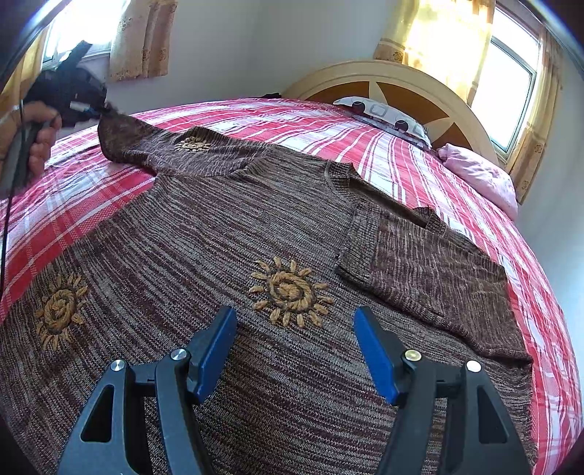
> State how much farther from the camera the patterned pillow at (387, 115) is than the sleeve at (146, 146). Measure in millimetres.
816 mm
> i need the depth for the surface at (276, 360)
Measure in millimetres.
112 mm
> Between the brown knitted sweater at (204, 234) and the cream headboard at (412, 78), which is nearer the lens?
The brown knitted sweater
> Looking at this photo, is the surface at (447, 134) or the surface at (323, 269) farther from where the picture was taken?
The surface at (447, 134)
> For the surface at (462, 308) and the surface at (174, 271), whose distance to the camera is larger?
The surface at (462, 308)
